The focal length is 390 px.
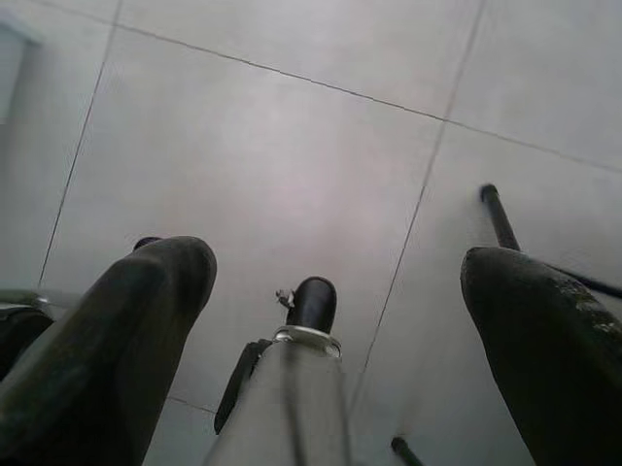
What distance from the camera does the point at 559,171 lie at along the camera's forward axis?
61.3 cm

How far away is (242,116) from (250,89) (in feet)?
0.14

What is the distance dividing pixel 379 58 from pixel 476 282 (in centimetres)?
59.2

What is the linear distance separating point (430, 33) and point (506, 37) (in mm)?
115

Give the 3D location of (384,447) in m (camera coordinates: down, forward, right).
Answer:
(0.355, 0.636, 0.119)

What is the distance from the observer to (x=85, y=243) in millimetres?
667

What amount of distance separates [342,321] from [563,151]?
437mm

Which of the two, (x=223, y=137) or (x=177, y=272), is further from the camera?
(x=223, y=137)

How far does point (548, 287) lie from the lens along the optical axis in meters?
0.07

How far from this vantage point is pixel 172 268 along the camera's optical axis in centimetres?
7.8

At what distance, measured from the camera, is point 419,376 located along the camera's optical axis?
63.0 cm

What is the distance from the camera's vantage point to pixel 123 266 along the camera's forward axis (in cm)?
7.3

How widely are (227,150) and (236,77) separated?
0.12m

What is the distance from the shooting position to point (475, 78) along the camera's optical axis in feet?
2.00

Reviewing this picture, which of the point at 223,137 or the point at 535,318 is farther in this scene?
the point at 223,137

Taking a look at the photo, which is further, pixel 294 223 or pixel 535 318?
pixel 294 223

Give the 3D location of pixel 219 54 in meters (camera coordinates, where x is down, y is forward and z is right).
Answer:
(-0.278, 0.627, -0.147)

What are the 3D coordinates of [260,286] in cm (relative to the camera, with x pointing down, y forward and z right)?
(9.5, 64.2, -8.2)

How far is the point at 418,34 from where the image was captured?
1.991 feet

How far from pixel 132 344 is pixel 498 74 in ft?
2.24

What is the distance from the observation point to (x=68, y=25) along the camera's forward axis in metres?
0.64
